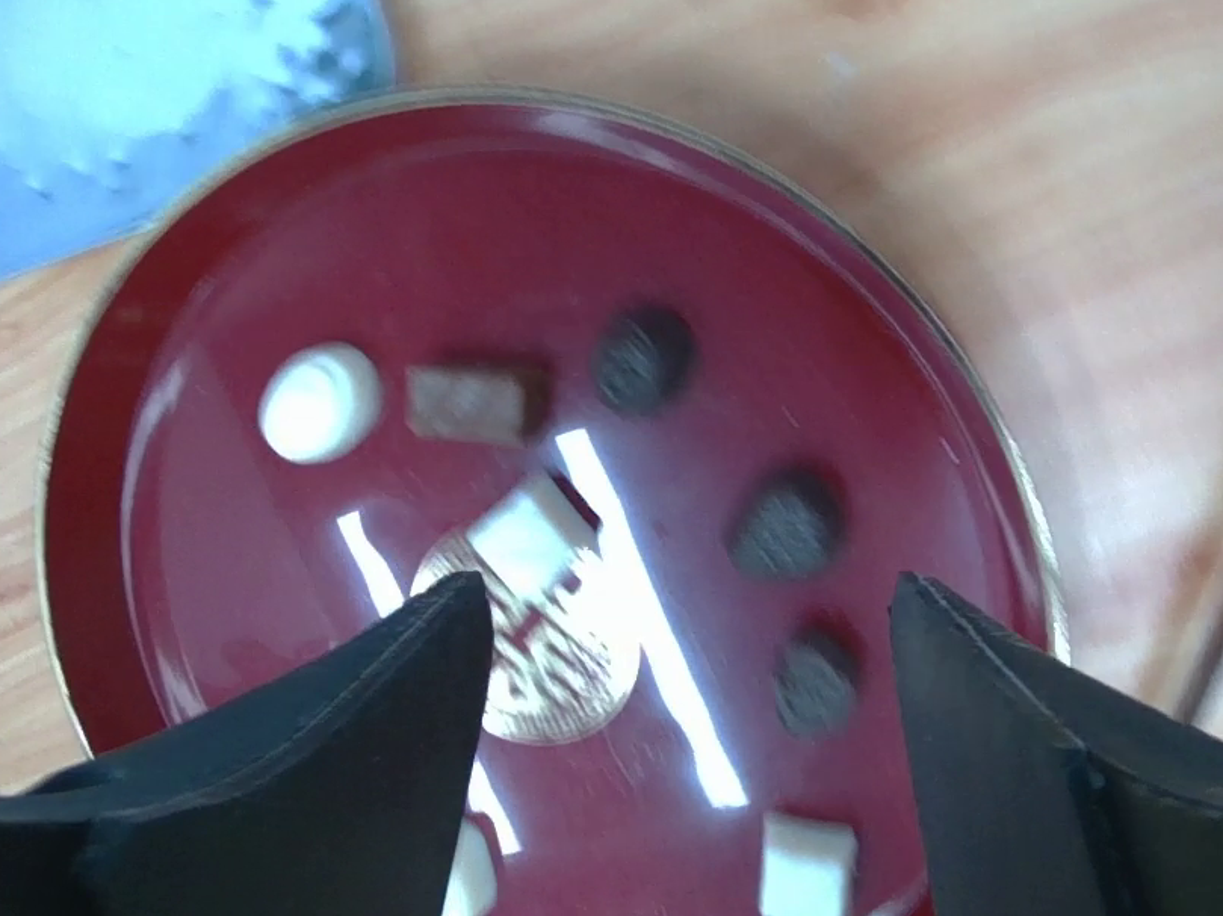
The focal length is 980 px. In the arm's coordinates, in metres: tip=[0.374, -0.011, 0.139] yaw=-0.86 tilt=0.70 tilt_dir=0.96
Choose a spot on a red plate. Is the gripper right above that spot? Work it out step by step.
Red plate: at (451, 227)
Going straight down, the gripper lands at: (784, 460)
Error right in the picture ≈ -0.091 m
Error up in the picture ≈ 0.063 m
Picture right, in the arm's axes = (cos(yaw), sin(yaw)) = (cos(-0.86), sin(-0.86)) = (0.652, -0.758)
Picture up, in the arm's axes = (-sin(yaw), cos(yaw)) = (0.758, 0.652)
Move = error right · picture right + error up · picture up = -0.091 · (0.652, -0.758) + 0.063 · (0.758, 0.652) = (-0.012, 0.110) m
Goal = tip + move = (0.374, -0.011) + (-0.012, 0.110) = (0.362, 0.099) m
Length of the move = √((-0.012)² + 0.110²) = 0.111 m
Lined up (within 0.02 m)? 0.111 ≥ 0.02, so no
